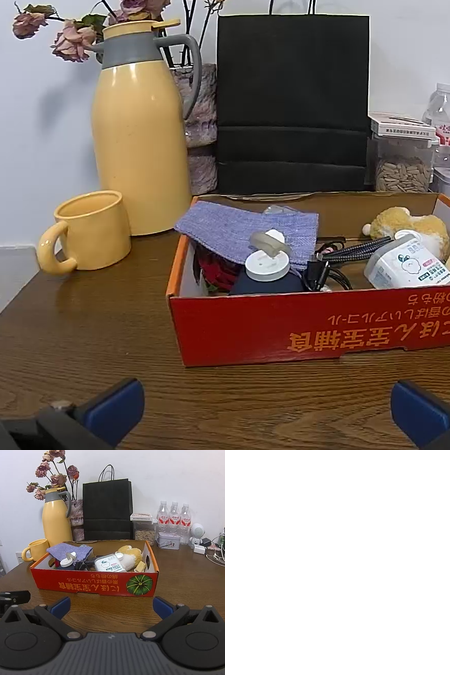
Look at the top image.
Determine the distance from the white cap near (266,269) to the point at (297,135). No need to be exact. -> roughly 340 millimetres
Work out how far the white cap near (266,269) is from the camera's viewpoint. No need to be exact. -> roughly 341 millimetres
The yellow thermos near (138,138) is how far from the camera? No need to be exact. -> roughly 509 millimetres
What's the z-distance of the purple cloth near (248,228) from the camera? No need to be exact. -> roughly 411 millimetres
